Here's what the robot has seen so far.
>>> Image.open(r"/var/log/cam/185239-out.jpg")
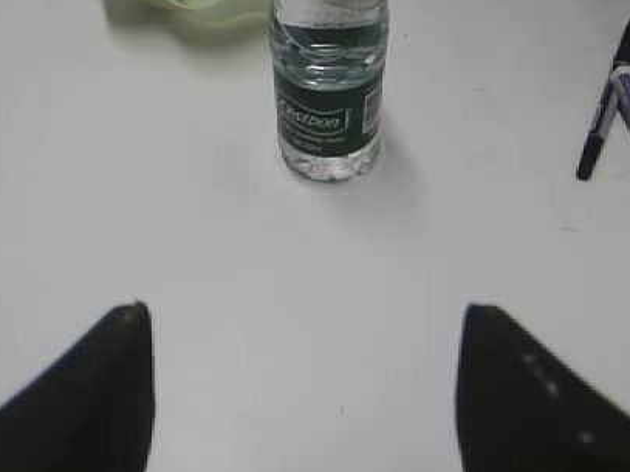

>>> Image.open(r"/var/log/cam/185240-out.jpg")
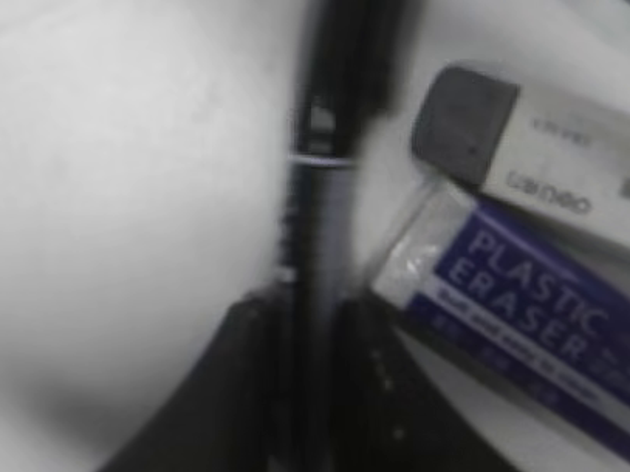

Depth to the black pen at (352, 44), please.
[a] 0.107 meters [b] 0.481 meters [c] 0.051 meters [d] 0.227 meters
a
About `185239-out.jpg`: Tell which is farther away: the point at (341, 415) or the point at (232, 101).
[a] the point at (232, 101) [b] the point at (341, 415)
a
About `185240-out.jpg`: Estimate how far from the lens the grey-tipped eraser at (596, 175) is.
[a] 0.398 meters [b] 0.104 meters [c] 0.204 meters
b
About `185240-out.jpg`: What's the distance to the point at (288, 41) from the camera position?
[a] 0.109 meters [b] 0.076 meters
a
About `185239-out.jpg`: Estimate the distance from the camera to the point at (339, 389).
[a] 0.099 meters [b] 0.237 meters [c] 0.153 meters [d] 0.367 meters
d
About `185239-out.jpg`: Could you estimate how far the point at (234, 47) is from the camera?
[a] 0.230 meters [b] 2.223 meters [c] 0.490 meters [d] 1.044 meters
c
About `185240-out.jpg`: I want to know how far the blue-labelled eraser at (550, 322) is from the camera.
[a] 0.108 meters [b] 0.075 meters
a
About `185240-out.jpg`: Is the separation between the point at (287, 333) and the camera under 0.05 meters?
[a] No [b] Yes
a
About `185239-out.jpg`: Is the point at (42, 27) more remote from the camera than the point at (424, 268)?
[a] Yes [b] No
a
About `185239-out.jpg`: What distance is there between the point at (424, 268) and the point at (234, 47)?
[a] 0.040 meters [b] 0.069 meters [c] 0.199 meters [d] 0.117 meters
c
